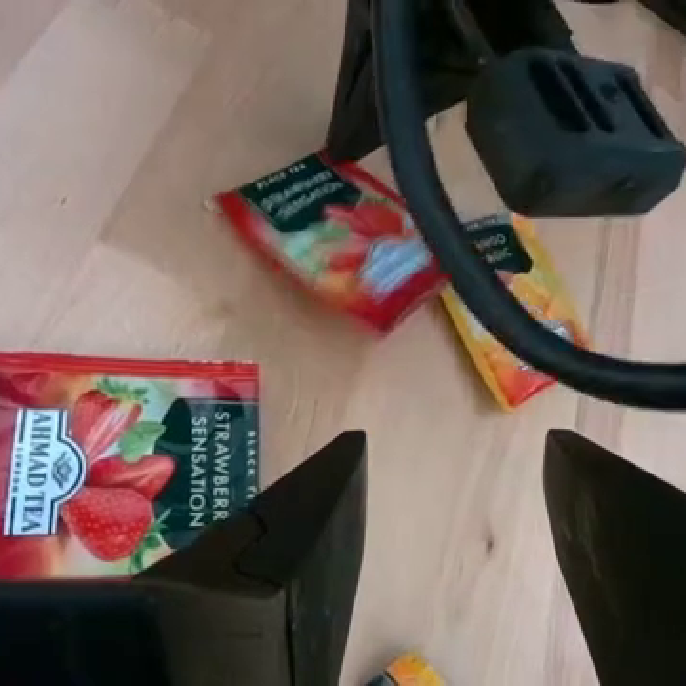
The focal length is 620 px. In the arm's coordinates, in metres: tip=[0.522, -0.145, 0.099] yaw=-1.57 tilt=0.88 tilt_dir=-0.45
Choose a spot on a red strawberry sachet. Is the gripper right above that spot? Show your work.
Red strawberry sachet: pixel (115, 446)
Spot straight below the gripper: (268, 526)
Gap right in the image ≈ -0.047 m
Gap up in the image ≈ 0.018 m
Image right, in the arm's axes = (cos(yaw), sin(yaw)) = (cos(-1.57), sin(-1.57)) = (0.001, -1.000)
Image up, in the arm's axes = (-sin(yaw), cos(yaw)) = (1.000, 0.001)
Move = gap right * image right + gap up * image up = -0.047 * (0.001, -1.000) + 0.018 * (1.000, 0.001) = (0.018, 0.047) m
Goal = tip + move = (0.522, -0.145) + (0.018, 0.047) = (0.540, -0.098) m
Distance to move = sqrt(0.018^2 + 0.047^2) = 0.050 m
Lined up (within 0.02 m)? 0.050 >= 0.02, so no
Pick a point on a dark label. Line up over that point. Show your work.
Dark label: pixel (305, 187)
Spot straight below the gripper: (268, 526)
Gap right in the image ≈ 0.000 m
Gap up in the image ≈ 0.117 m
Image right, in the arm's axes = (cos(yaw), sin(yaw)) = (cos(-1.57), sin(-1.57)) = (0.001, -1.000)
Image up, in the arm's axes = (-sin(yaw), cos(yaw)) = (1.000, 0.001)
Move = gap right * image right + gap up * image up = 0.000 * (0.001, -1.000) + 0.117 * (1.000, 0.001) = (0.117, 0.000) m
Goal = tip + move = (0.522, -0.145) + (0.117, 0.000) = (0.639, -0.145) m
Distance to move = sqrt(0.117^2 + 0.000^2) = 0.117 m
Already lined up (within 0.02 m)? 0.117 >= 0.02, so no
